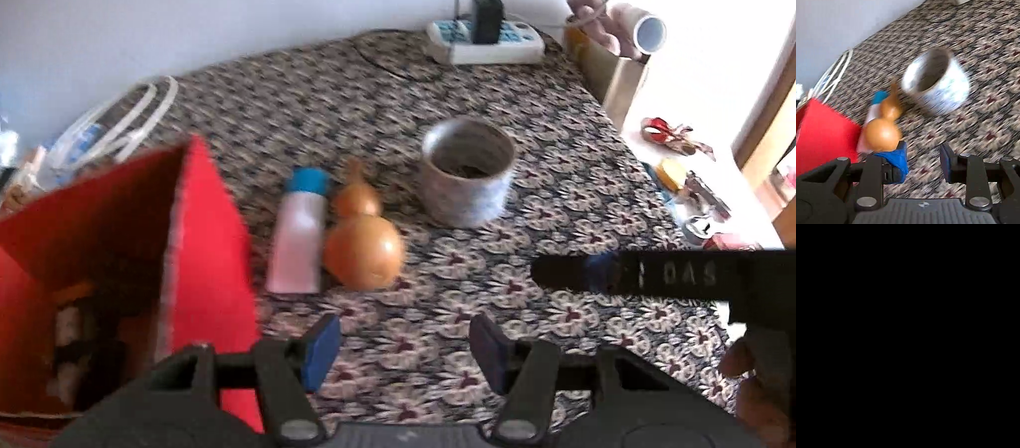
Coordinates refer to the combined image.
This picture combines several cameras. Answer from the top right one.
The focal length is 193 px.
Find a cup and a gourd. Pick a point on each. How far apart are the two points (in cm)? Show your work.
Cup: at (937, 84), depth ≈ 23.3 cm
Gourd: at (883, 126), depth ≈ 26.8 cm
Gap across the image ≈ 9.4 cm
Depth gap = 26.8 − 23.3 = 3.5 cm
Straight-line distance = √(gap across the image² + depth gap²) = √(9.4² + 3.5²) = 10.0 cm
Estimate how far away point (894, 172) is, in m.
0.092
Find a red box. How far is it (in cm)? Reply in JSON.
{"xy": [814, 137], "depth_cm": 27.4}
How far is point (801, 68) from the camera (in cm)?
81.8
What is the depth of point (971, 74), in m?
0.286
